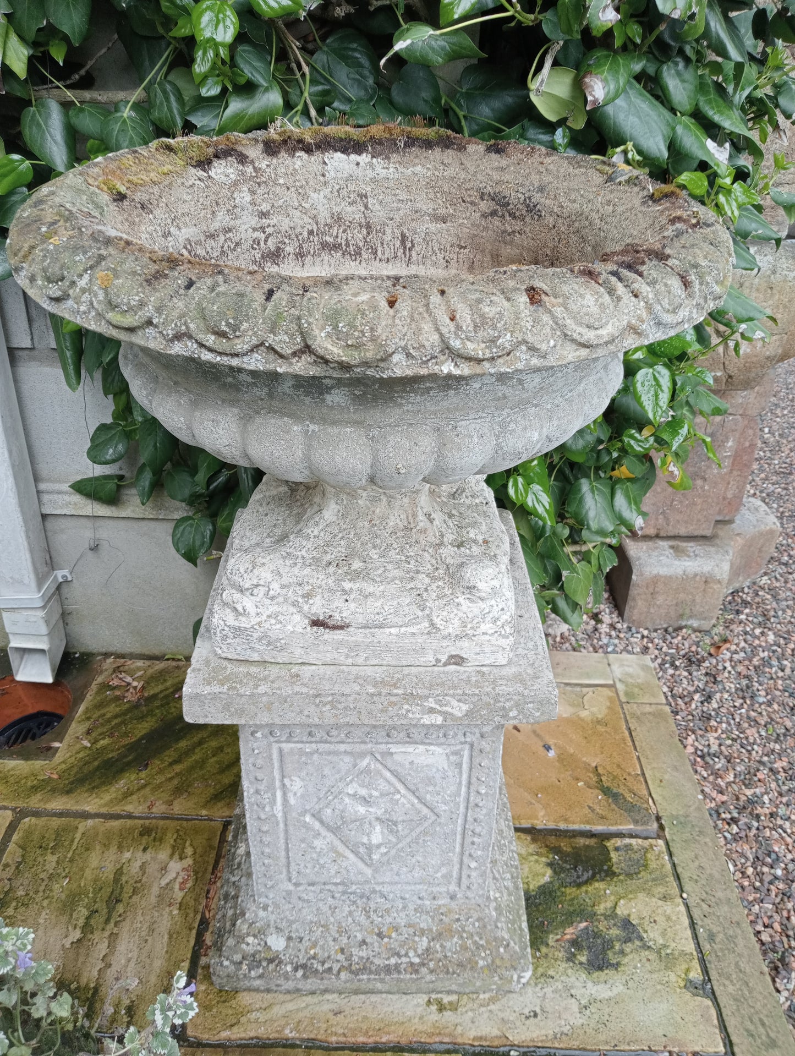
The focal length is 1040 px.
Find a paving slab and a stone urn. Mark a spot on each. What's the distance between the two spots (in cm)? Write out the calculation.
Paving slab: at (568, 990), depth ≈ 96.1 cm
Stone urn: at (369, 493), depth ≈ 86.3 cm
Offset in the image plane ≈ 49.0 cm
Depth offset = 96.1 - 86.3 = 9.8 cm
Distance = √(offset in the image plane² + depth offset²) = √(49.0² + 9.8²) = 50.0 cm
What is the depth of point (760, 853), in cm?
114.3
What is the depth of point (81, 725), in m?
1.253
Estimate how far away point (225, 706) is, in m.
0.839
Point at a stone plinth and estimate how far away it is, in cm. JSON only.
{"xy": [373, 816], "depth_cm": 93.7}
